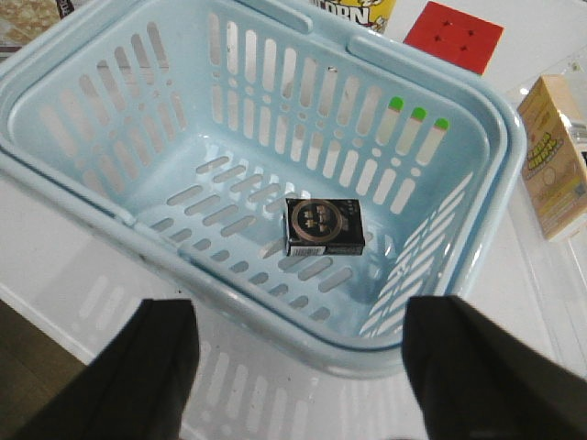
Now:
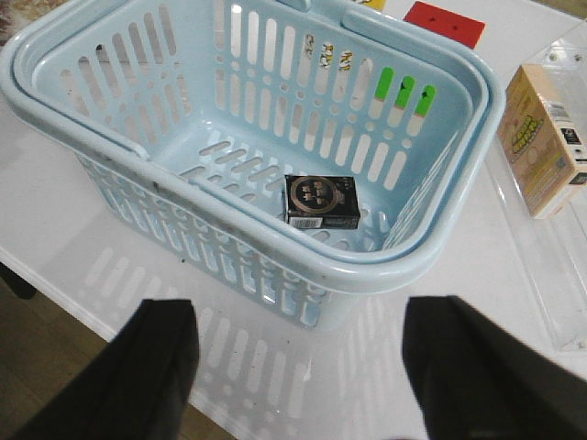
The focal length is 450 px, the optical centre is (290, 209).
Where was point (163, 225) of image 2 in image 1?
hidden
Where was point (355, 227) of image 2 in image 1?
[359, 254]
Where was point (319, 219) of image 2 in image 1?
[322, 248]
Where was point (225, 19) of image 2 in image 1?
[220, 35]
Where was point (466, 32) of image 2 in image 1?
[482, 38]
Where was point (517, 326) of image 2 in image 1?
hidden
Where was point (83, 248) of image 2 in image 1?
[76, 278]
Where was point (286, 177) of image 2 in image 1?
[287, 200]
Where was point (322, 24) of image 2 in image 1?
[325, 48]
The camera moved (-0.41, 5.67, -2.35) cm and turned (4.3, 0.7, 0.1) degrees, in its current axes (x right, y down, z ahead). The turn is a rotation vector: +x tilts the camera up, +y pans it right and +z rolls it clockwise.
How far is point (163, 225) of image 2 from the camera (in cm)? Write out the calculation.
Match in image 1: hidden, so can't triangulate
Depth ~ 37.1 cm
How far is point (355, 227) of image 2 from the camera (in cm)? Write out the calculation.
Match in image 1: (359, 254)
Lens distortion: small
With the camera's turn undone = (359, 254) rotated by (-4.3, -0.7, -0.1) degrees = (354, 288)
Disparity in y = 288 - 227 = 61 px
Pixels from centre = 288 - 209 = 79 px
Depth = (focal length * move down - pixels from centre * move ahead) / disparity = (450 * 5.67 - 79 * (-2.35)) / 61 = (2551.5 - (-185.65)) / 61 = 2737.15 / 61 = 44.9 cm
